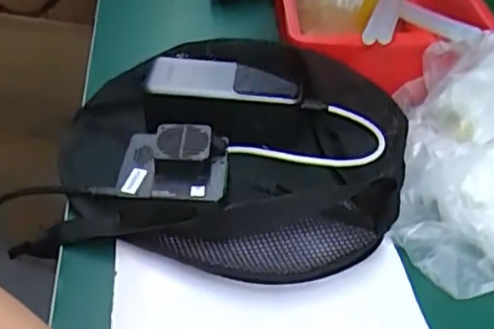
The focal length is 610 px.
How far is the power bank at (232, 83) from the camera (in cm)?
50.9
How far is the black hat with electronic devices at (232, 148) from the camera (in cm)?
48.1
